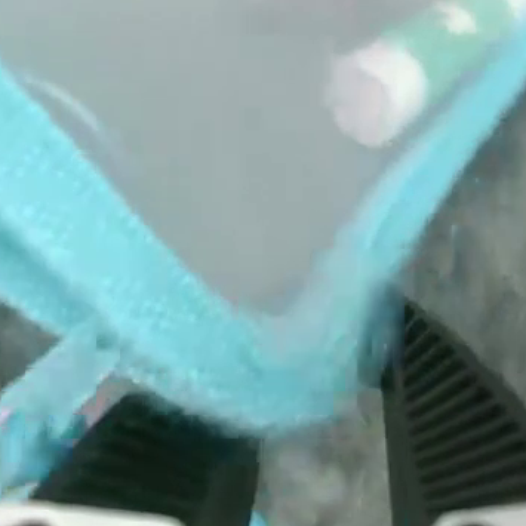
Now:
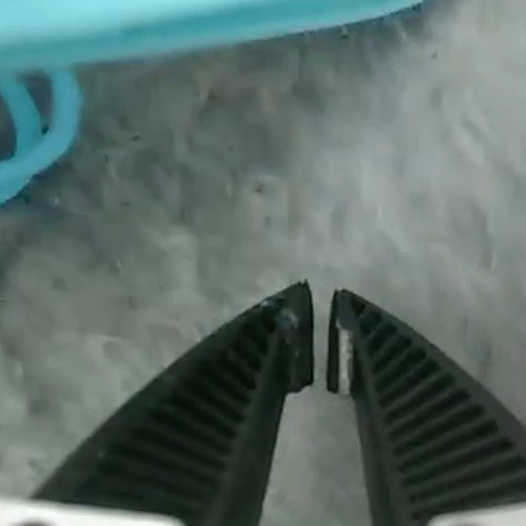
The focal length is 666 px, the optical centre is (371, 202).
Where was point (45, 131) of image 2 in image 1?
moved
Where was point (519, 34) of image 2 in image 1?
out of view
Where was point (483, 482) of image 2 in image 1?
on the gripper
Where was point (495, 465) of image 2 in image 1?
on the gripper
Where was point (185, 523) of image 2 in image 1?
on the gripper
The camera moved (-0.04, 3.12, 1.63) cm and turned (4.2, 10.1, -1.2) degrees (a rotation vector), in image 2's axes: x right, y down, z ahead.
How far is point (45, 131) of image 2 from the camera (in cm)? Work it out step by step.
In image 1: it moved, so can't triangulate
Depth by eye ~ 17.4 cm
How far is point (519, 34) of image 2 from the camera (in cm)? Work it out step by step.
In image 1: out of view, so can't triangulate
Depth by eye ~ 24.1 cm
